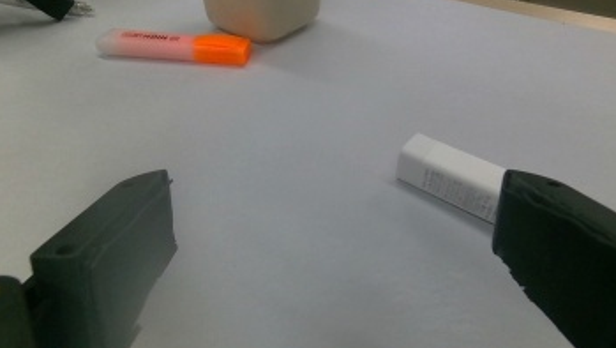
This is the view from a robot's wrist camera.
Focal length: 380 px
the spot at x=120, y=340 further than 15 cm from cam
no
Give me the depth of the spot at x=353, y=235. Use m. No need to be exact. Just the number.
0.18
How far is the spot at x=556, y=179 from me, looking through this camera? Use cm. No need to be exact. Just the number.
20
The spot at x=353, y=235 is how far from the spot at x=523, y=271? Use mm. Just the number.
92
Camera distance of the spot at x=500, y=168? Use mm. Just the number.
176
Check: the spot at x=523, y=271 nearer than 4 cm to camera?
no
